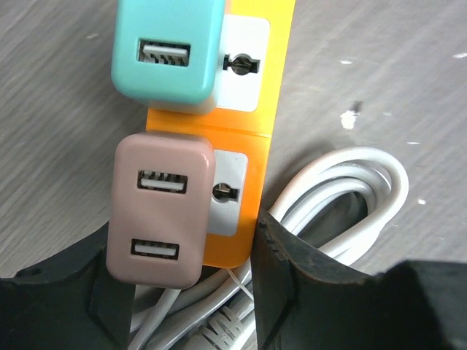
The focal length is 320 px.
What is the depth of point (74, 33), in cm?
14.3
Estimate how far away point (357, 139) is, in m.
0.161
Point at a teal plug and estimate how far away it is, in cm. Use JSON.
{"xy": [166, 57], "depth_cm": 7.6}
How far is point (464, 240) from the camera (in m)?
0.175
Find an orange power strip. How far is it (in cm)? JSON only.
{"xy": [237, 131], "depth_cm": 11.3}
